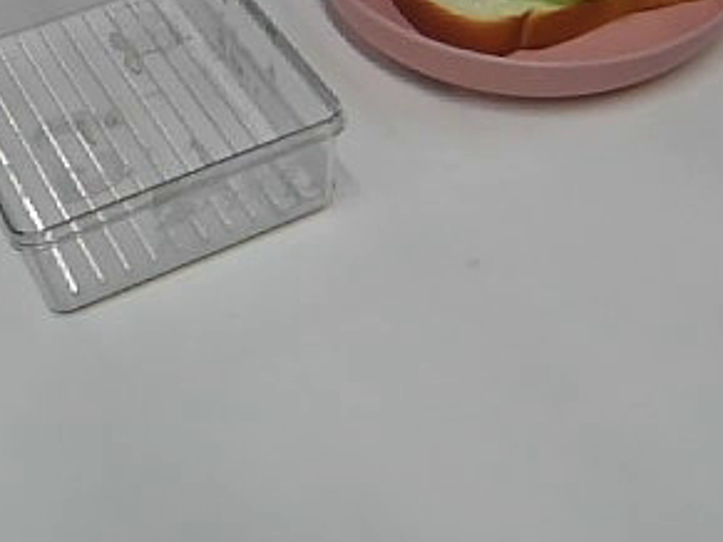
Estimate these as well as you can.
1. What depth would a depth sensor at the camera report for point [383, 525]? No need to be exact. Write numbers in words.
forty centimetres
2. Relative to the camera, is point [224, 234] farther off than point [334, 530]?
yes
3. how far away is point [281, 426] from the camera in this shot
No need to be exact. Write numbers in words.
forty-three centimetres
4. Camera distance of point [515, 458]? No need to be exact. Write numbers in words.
forty-two centimetres
